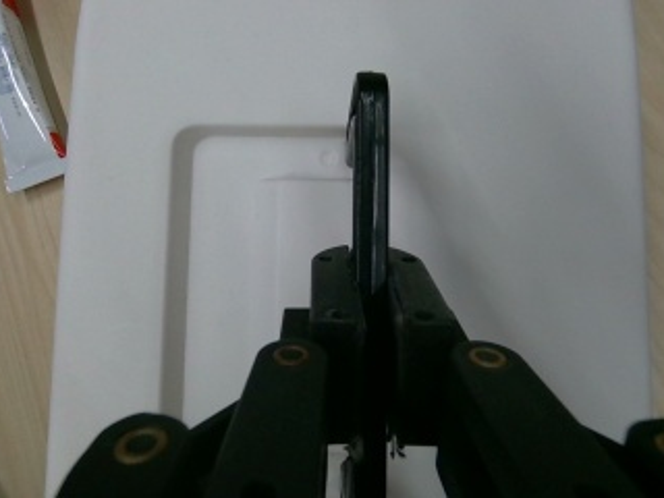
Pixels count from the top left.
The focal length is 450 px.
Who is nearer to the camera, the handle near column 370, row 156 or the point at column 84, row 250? the handle near column 370, row 156
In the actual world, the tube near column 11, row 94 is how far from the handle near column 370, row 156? 0.214 m
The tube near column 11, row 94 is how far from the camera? 0.216 m
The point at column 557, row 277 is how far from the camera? 0.177 m
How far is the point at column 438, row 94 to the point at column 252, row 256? 0.101 m
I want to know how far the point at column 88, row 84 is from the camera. 0.183 m
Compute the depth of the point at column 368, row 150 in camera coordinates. 0.094 m
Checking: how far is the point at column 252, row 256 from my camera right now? 0.182 m
